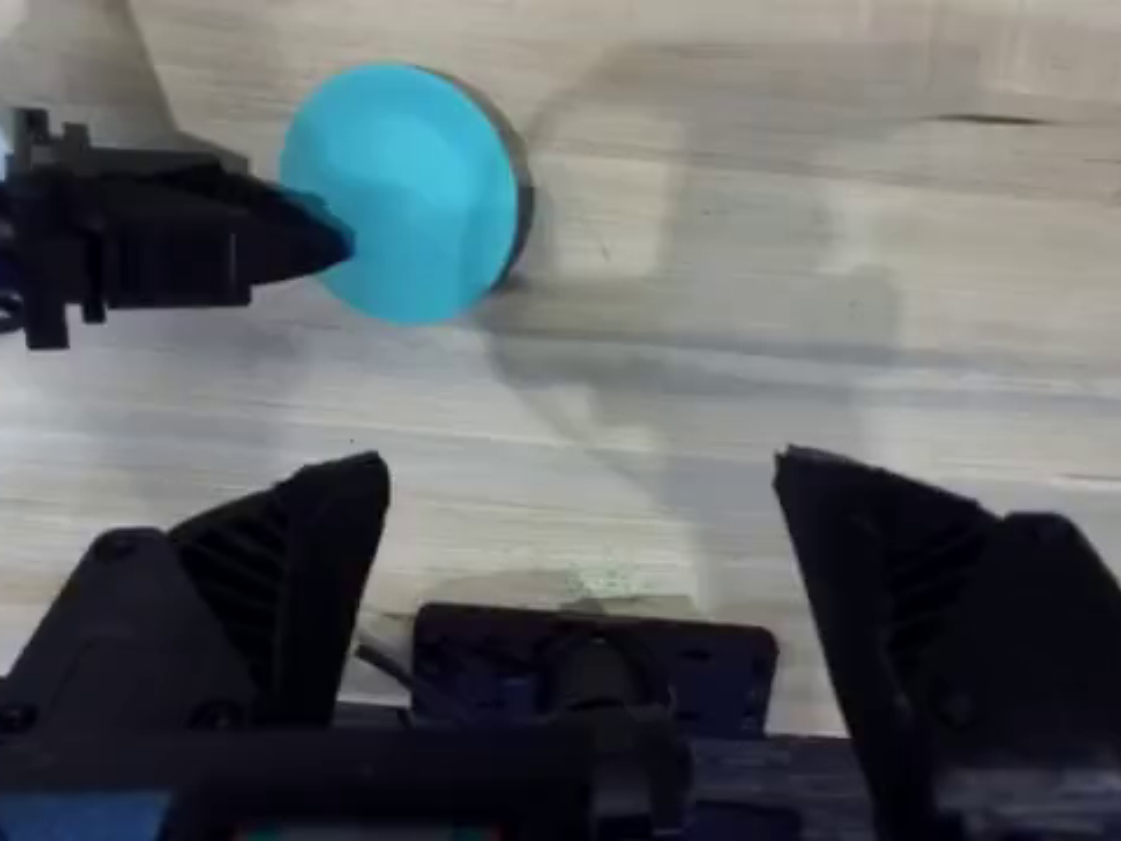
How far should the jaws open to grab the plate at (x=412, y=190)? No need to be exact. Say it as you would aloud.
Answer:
Ninety-one millimetres.
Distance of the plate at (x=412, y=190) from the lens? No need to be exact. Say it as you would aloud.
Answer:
Three hundred ninety-two millimetres.
